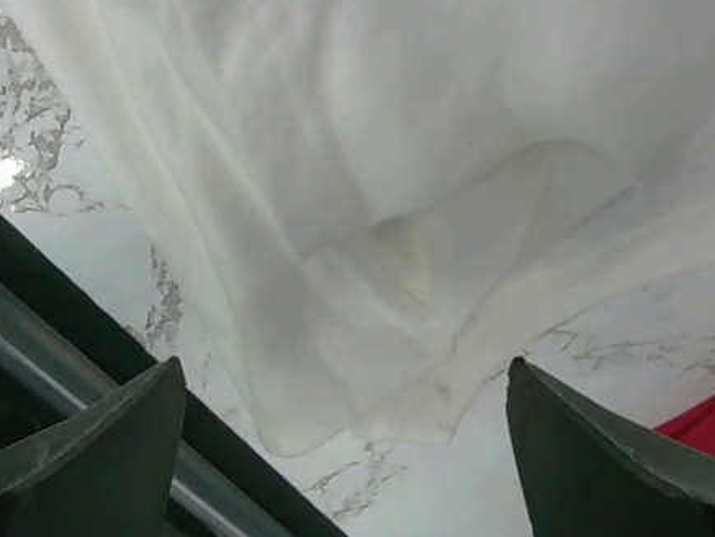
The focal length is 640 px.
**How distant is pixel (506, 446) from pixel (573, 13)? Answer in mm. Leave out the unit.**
166

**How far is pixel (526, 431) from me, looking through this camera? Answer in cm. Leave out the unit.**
13.5

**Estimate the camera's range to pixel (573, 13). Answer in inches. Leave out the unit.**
5.8

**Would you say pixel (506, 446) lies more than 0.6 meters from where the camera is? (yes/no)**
No.

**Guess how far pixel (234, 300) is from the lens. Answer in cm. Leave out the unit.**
19.1

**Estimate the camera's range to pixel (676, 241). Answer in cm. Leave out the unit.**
18.9

